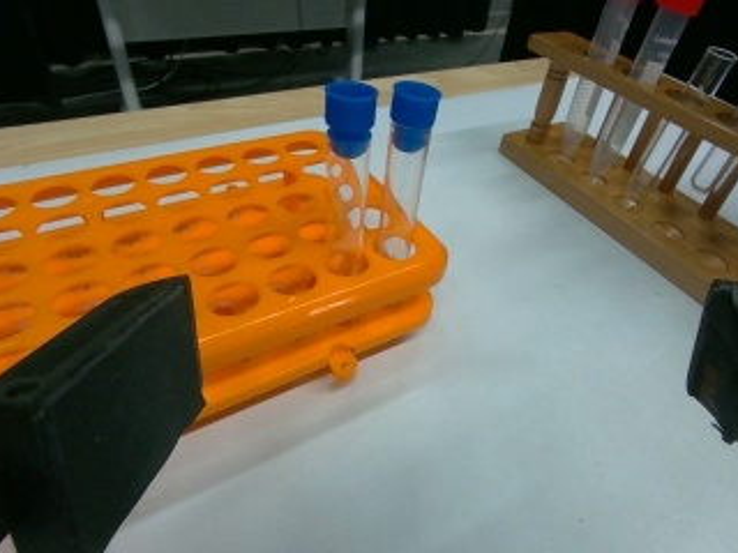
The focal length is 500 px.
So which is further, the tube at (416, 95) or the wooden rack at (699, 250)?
the wooden rack
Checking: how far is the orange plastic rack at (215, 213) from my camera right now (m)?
~0.211 metres
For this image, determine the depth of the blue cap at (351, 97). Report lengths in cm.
~14.7 centimetres
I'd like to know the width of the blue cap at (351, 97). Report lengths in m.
~0.015 metres
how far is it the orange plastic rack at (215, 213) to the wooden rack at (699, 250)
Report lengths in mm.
~263 millimetres
